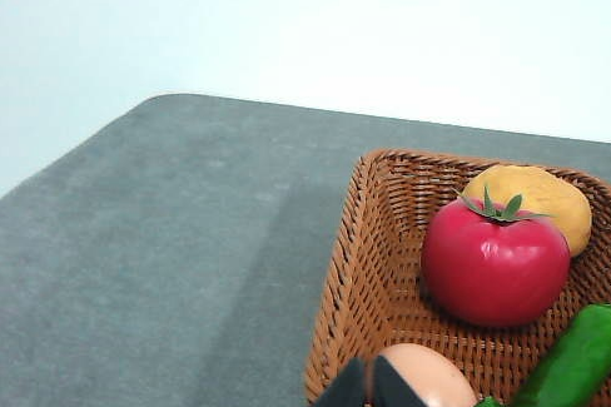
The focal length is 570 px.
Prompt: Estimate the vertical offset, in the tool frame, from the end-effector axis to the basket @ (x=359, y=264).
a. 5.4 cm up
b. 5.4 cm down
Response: b

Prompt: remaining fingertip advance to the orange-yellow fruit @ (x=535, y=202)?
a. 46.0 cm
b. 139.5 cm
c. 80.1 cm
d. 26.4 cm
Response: d

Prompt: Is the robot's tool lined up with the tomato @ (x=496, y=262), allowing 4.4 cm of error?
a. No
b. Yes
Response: a

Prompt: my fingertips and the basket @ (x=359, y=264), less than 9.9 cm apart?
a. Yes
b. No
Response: b

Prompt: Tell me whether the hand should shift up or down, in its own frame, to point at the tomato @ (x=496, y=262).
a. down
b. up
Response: a

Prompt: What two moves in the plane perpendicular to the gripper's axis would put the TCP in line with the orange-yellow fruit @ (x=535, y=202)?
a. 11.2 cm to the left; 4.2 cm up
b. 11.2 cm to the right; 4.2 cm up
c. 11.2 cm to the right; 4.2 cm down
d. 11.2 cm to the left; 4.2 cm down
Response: c

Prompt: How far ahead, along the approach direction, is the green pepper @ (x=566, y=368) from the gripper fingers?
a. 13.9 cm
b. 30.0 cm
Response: a

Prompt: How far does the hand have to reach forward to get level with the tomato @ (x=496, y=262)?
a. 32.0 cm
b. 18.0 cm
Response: b

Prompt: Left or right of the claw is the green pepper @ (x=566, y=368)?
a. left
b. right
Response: b

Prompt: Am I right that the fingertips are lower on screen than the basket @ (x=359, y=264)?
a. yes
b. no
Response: a

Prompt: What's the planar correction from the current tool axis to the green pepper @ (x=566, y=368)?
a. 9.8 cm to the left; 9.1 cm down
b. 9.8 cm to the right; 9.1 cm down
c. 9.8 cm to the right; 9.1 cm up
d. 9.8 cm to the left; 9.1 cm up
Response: b

